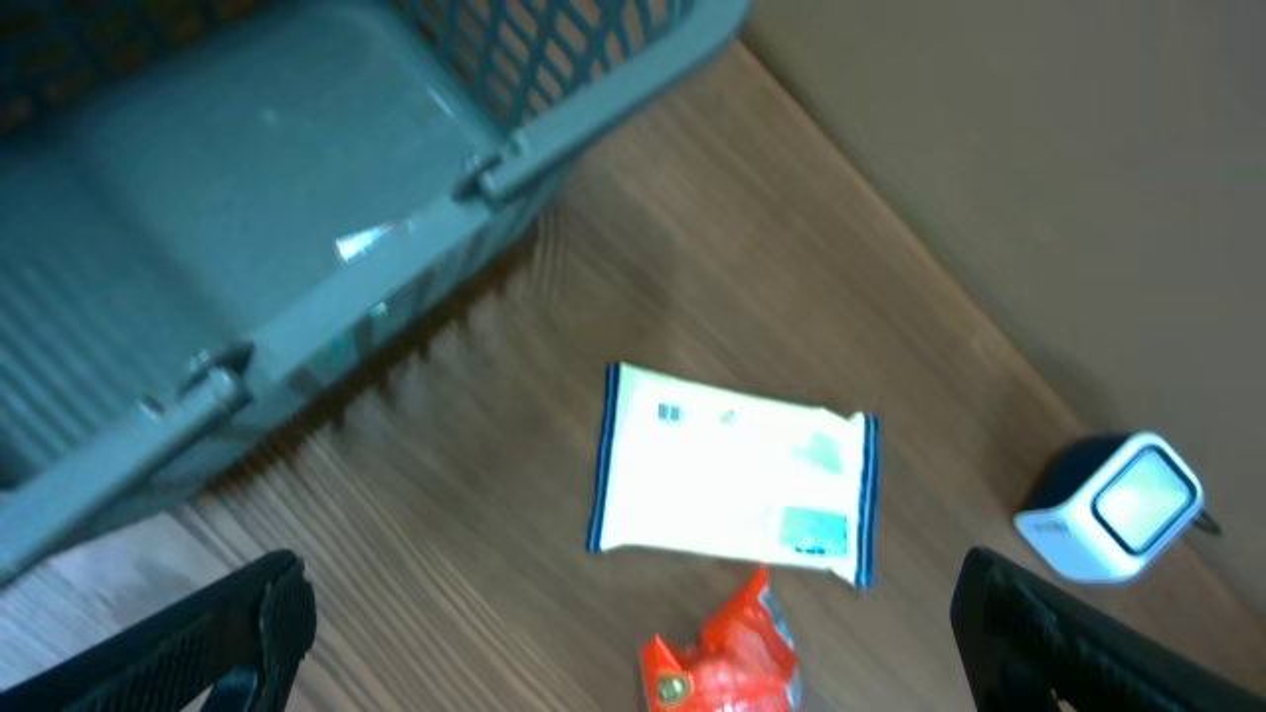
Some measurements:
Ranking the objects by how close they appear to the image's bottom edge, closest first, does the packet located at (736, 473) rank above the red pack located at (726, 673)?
no
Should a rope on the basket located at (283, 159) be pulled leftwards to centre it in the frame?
no
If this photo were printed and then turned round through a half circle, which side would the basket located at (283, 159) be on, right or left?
right
